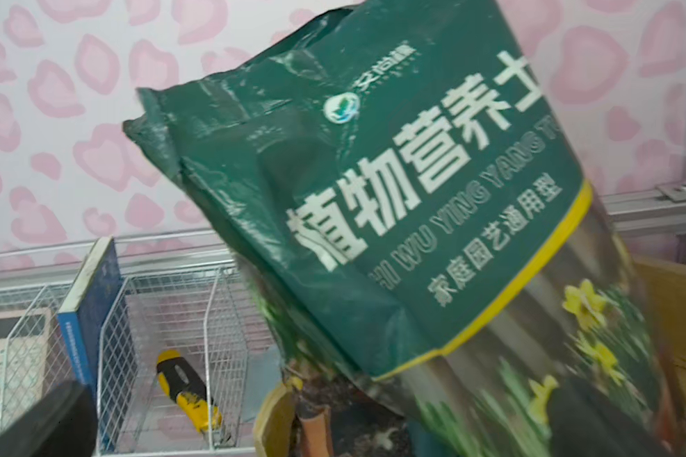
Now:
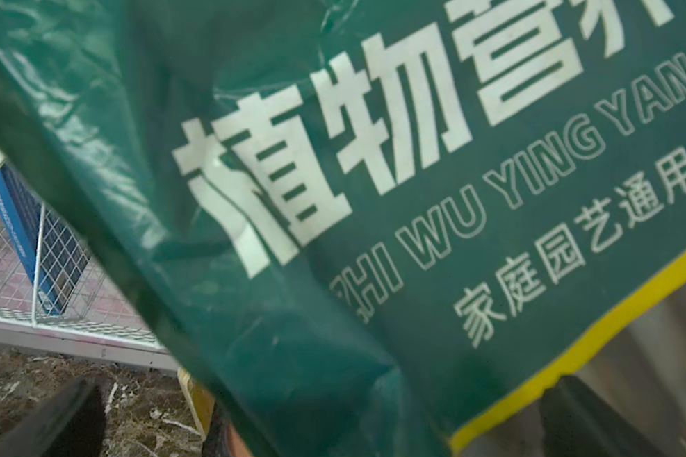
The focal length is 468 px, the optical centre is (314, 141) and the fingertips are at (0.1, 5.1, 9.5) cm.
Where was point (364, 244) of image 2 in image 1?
[376, 261]
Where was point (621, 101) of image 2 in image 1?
[492, 171]
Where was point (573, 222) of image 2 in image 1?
[481, 236]
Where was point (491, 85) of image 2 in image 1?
[424, 173]
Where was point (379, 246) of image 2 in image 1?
[384, 262]
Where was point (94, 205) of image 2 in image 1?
[258, 251]
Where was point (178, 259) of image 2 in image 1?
[298, 267]
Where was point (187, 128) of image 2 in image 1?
[288, 213]
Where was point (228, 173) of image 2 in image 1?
[309, 231]
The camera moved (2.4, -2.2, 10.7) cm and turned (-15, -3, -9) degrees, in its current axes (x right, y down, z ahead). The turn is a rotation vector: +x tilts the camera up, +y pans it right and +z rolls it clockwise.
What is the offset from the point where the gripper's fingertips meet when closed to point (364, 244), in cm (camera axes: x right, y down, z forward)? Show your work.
Match in image 1: (376, 261)
Lens distortion: small
Without the rotation = (376, 261) rotated by (15, 3, 9) degrees = (389, 147)
Disparity in y = 147 - 244 = -97 px
Pixels from centre = 147 - 141 = 6 px
Depth = (focal length * move down - pixels from centre * move ahead) / disparity = (468 * (-2.2) - 6 * 10.7) / (-97) = (-1029.6 - 64.2) / (-97) = -1093.8 / (-97) = 11.3 cm
Right of the camera ~ 1.2 cm
Down from the camera ~ 2.3 cm
From the fingertips = (right, down, depth) - fingertips = (1.2, 2.3, 11.3) - (0.1, 5.1, 9.5) = (1.1, -2.8, 1.8) cm
Would the fingertips close on that exact spot? no
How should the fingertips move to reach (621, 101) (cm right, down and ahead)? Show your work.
Match in image 1: (492, 171)
Lens distortion: small
Without the rotation = (492, 171) rotated by (15, 3, 9) degrees = (525, 78)
Disparity in x = 525 - 621 = -96 px
Pixels from centre = 525 - 314 = 211 px
Depth = (focal length * move right - pixels from centre * move ahead) / disparity = (468 * 2.4 - 211 * 10.7) / (-96) = (1123.2 - 2257.7) / (-96) = -1134.5 / (-96) = 11.8 cm
Right of the camera = (x - centre x) * depth / focal length = (621 - 314) * 11.8 / 468 = 7.7 cm
Down from the camera = (y - centre y) * depth / focal length = (101 - 141) * 11.8 / 468 = -1.0 cm
From the fingertips = (right, down, depth) - fingertips = (7.7, -1.0, 11.8) - (0.1, 5.1, 9.5) = (7.6, -6.1, 2.3) cm
Would the fingertips close on that exact spot? no
